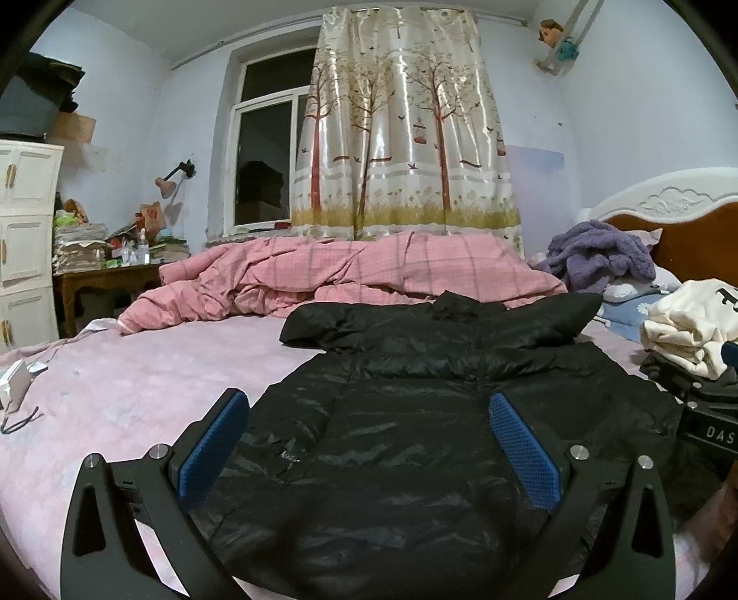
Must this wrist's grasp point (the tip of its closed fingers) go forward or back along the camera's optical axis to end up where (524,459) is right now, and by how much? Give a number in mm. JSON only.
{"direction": "back", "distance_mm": 57}

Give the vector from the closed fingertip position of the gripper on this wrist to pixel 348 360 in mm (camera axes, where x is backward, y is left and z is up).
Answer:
(-292, 28, -43)

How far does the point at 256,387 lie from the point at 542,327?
1.570ft

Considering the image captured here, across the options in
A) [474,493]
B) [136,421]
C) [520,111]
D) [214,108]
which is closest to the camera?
[474,493]

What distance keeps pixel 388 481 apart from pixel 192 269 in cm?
102.9

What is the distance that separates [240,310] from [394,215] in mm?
823

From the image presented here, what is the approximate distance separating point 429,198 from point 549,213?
71.5 centimetres

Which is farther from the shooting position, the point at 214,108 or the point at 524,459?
the point at 214,108

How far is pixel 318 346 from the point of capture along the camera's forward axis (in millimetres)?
579

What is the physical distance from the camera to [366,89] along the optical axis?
4.358 feet

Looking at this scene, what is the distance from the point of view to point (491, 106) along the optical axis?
3.847 feet

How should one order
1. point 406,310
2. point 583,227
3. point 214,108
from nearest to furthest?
point 406,310 → point 583,227 → point 214,108

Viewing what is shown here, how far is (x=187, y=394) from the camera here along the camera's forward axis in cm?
34.0

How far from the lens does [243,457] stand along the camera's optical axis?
0.204 metres

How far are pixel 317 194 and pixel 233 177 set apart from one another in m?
0.795

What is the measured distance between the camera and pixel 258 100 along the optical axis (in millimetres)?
1514

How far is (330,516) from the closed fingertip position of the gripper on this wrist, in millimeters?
98

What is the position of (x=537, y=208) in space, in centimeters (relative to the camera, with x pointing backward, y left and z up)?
(-128.2, -93.2, 54.7)

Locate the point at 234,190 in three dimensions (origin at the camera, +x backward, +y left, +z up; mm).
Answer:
(-1646, 894, 794)

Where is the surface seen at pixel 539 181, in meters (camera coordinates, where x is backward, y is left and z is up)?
(-1.255, -0.960, 0.709)

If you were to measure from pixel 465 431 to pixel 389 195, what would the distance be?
1.241 metres

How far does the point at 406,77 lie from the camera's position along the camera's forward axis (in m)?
1.101

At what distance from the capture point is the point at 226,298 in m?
0.859

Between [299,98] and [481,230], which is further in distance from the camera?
[299,98]

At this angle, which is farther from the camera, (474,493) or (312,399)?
(312,399)

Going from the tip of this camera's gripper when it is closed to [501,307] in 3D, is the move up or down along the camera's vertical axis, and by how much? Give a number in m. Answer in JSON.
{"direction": "up", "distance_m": 0.036}

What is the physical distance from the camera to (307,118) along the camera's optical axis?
4.149ft
